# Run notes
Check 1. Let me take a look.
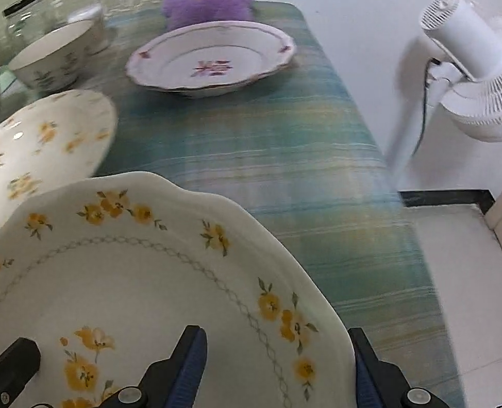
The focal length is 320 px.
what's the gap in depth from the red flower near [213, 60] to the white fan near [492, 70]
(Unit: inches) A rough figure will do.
2 in
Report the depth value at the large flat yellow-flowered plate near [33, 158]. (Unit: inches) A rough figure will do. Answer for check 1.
10 in
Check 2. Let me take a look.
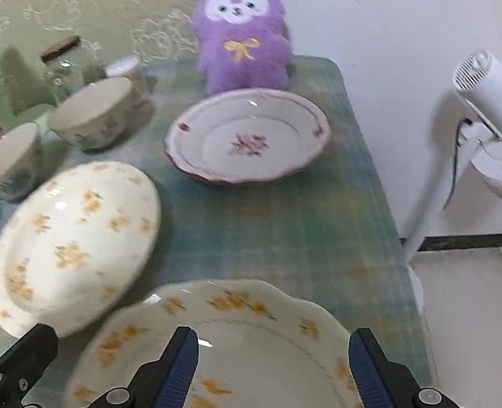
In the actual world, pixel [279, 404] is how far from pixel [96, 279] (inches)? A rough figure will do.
7 in
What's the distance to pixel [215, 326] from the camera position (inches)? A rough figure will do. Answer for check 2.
8 in
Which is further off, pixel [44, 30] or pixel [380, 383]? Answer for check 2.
pixel [44, 30]
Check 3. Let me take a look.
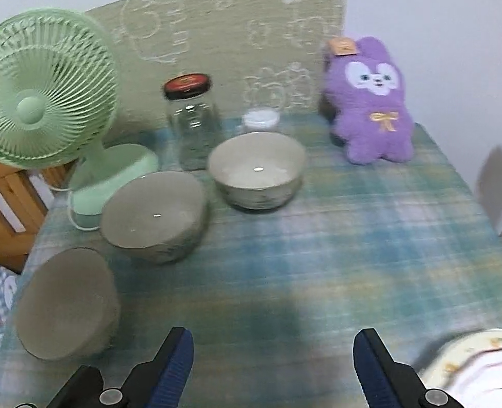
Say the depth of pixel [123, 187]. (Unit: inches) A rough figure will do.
15 in
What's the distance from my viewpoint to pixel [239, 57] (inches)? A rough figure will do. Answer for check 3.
20 in
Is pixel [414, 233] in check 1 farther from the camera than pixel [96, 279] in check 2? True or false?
false
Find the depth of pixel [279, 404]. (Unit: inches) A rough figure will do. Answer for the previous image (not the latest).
7 in
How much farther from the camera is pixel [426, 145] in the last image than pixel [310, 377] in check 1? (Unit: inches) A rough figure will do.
17 in
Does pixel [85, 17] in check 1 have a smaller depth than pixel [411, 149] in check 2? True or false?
true
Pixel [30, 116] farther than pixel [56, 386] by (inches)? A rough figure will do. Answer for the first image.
6 in
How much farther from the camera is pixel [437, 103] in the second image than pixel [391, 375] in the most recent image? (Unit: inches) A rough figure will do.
21 in
